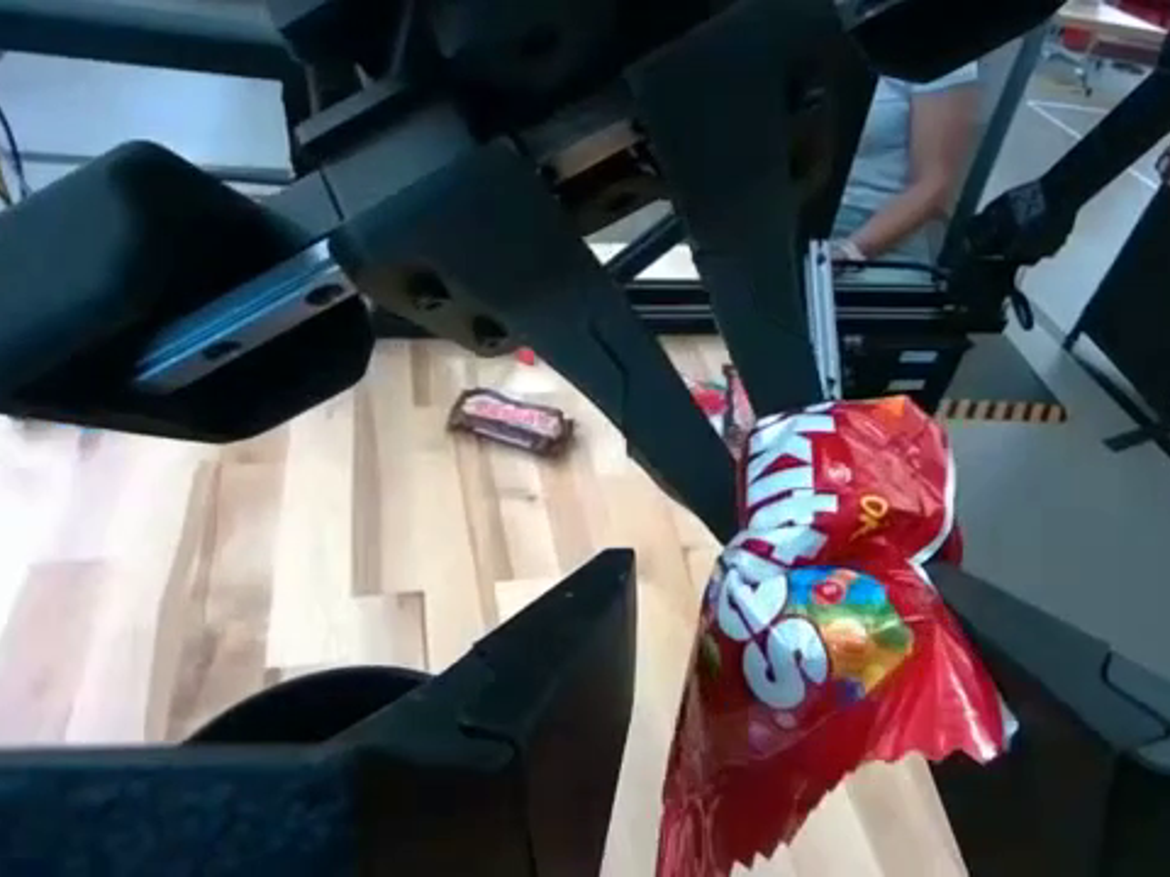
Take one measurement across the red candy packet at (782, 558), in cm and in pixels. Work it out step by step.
Actual span: about 4.8 cm
Edge pixels: (755, 427), (830, 788)
Span in pixels = sqrt((830 - 755)^2 + (788 - 427)^2) = 369 px
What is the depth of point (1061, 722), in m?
0.066
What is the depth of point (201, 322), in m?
0.129
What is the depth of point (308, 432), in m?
0.585
